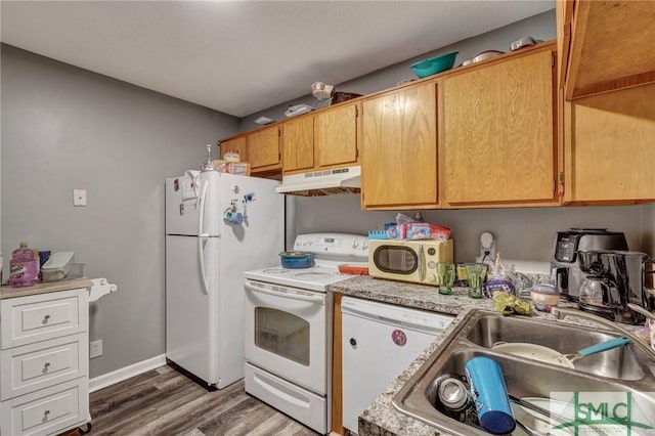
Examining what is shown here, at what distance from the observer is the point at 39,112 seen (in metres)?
2.01

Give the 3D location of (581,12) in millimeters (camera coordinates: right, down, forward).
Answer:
(509, -411, 609)

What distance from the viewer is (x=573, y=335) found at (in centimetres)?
102

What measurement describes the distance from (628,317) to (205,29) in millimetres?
2390

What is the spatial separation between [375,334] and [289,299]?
23.0 inches

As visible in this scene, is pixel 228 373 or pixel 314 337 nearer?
pixel 314 337

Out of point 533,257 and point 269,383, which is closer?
point 533,257

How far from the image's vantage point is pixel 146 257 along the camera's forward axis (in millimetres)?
2518

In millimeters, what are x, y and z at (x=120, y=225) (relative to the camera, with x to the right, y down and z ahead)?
(-1614, 60, 2371)

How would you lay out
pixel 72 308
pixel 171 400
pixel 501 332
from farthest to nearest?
pixel 171 400
pixel 72 308
pixel 501 332

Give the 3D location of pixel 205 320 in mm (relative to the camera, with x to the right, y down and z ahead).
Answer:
(-881, 741, 2191)

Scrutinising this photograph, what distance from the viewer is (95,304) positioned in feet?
7.31

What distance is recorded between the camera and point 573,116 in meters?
1.24

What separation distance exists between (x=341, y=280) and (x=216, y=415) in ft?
3.86

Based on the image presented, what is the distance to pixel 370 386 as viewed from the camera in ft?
5.13

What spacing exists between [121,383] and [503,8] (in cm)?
350

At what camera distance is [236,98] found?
9.02 ft

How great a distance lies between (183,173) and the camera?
2.76 meters

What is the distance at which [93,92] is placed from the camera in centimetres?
224

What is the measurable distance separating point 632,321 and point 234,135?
9.86ft

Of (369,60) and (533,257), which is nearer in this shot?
(533,257)

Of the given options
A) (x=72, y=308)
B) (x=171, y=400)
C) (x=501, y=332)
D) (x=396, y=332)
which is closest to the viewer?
(x=501, y=332)

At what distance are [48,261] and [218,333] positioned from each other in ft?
3.69
